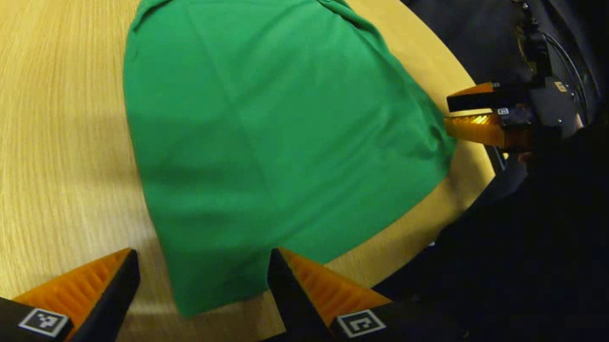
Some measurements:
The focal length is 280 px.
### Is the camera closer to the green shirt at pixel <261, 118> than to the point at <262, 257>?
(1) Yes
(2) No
2

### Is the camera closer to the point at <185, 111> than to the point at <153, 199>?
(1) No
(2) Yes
1

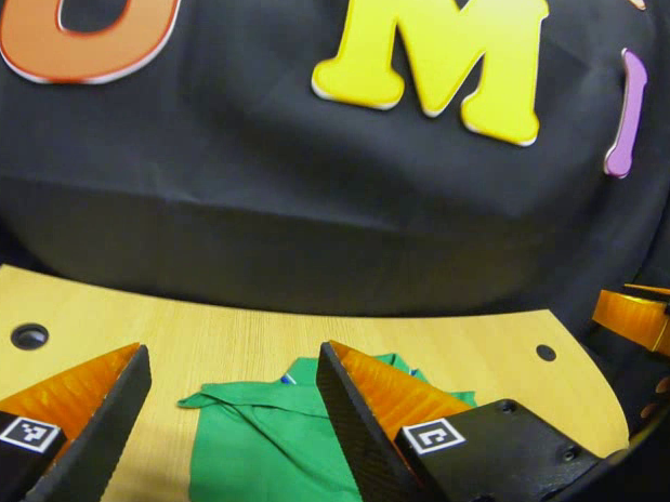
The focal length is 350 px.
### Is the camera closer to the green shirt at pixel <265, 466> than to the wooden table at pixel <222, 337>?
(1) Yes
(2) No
1

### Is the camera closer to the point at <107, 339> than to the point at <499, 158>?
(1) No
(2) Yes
2

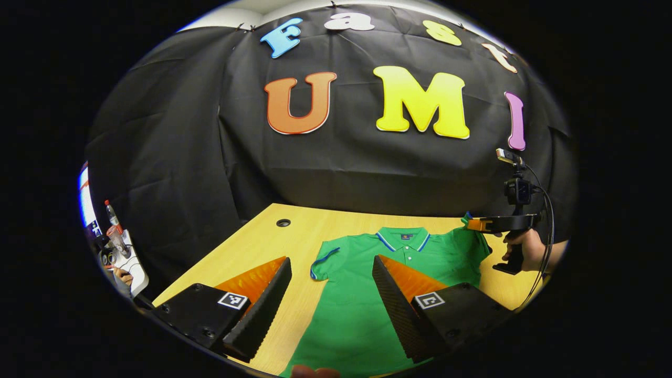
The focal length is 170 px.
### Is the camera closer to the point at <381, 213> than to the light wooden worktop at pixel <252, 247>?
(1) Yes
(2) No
2

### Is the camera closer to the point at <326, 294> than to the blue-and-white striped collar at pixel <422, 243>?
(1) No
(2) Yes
2

